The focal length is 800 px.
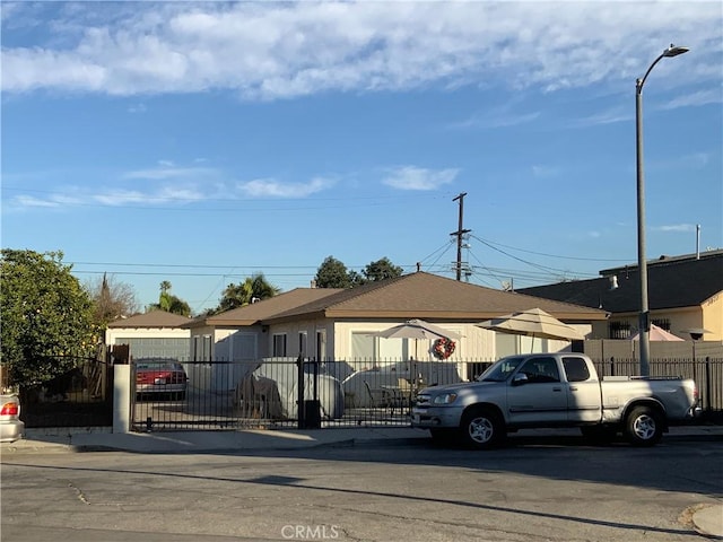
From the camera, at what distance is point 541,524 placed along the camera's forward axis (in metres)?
8.64

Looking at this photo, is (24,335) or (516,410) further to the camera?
(24,335)

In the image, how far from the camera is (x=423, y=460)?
13.8 meters

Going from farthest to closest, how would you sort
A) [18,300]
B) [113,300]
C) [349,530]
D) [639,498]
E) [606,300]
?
1. [113,300]
2. [606,300]
3. [18,300]
4. [639,498]
5. [349,530]

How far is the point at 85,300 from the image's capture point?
71.7 feet

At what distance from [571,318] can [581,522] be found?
59.0 ft

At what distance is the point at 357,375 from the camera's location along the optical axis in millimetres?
24016

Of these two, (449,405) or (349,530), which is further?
(449,405)

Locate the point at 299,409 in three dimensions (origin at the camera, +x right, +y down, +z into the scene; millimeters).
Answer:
(-1401, 3148, 18266)

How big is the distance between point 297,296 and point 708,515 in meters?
29.4

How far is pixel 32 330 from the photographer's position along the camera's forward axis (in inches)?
810

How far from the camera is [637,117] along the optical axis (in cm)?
1870

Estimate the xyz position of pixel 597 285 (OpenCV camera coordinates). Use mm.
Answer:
(11717, 702, 39938)

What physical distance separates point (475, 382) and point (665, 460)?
391cm

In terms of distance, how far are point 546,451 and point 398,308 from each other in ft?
33.7

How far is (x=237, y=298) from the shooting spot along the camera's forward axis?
5294 cm

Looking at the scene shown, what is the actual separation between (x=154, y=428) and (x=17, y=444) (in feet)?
10.8

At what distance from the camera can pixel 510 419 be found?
50.4ft

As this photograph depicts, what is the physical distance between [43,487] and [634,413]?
10.9 meters

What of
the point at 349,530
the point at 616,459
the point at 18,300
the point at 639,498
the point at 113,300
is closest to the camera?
the point at 349,530

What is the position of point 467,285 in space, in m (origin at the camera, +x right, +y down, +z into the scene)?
(3.82, 0.51, 29.03)

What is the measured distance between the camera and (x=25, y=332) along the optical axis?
20.5 metres

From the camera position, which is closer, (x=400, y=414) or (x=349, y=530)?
(x=349, y=530)
